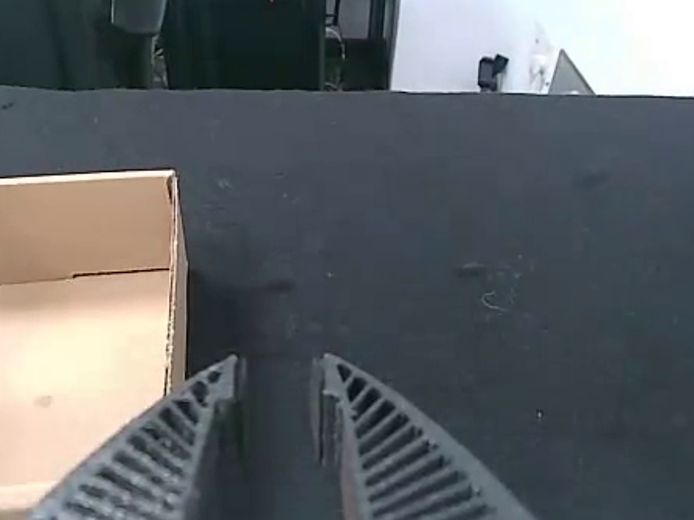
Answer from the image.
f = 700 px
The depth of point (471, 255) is 32 centimeters.
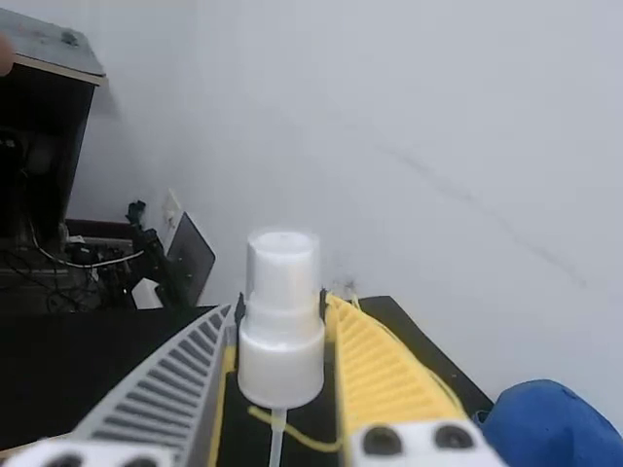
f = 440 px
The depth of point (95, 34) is 150 centimeters.
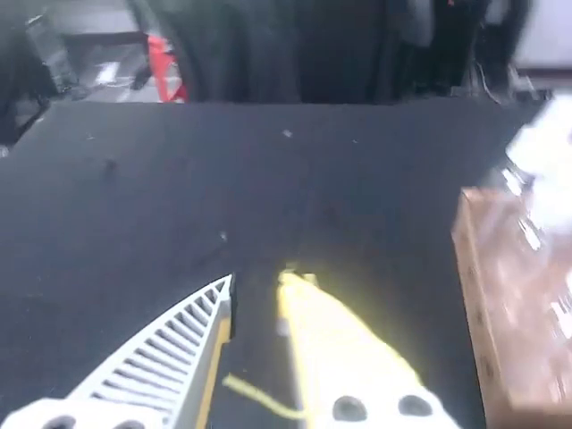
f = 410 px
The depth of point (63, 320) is 39 centimeters.
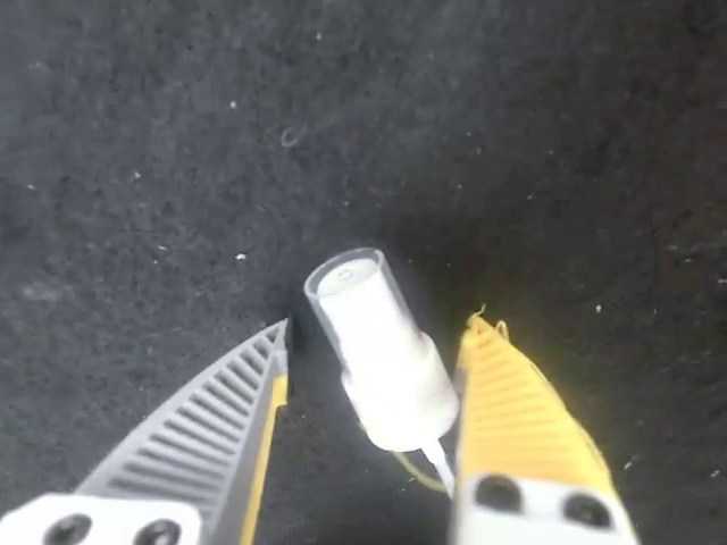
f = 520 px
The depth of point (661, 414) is 14 centimeters.
